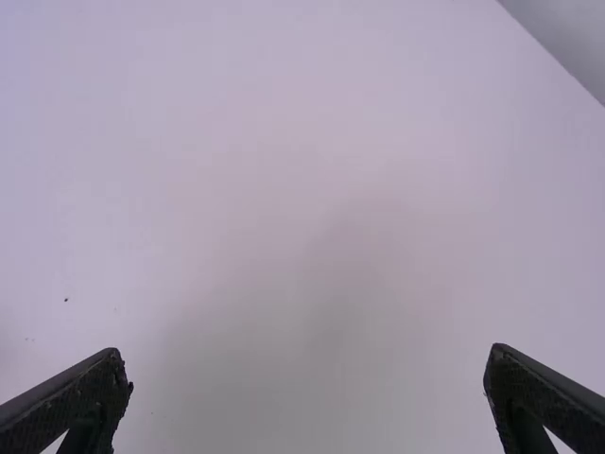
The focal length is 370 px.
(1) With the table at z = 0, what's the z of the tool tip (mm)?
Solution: 89 mm
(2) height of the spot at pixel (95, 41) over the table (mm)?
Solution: 0 mm
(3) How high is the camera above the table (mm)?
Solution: 187 mm
